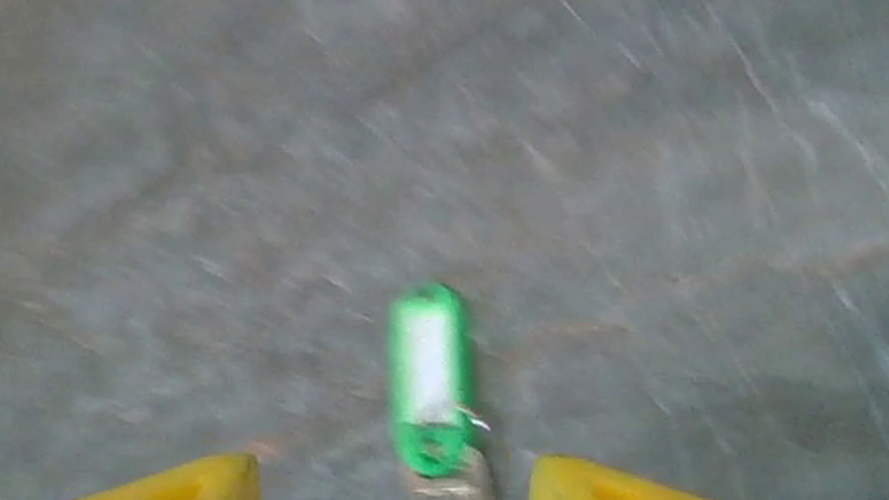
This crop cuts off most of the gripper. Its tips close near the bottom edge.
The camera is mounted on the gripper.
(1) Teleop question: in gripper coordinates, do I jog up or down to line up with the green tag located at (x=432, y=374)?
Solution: down
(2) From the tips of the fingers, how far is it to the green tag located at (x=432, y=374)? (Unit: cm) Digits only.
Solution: 10.5
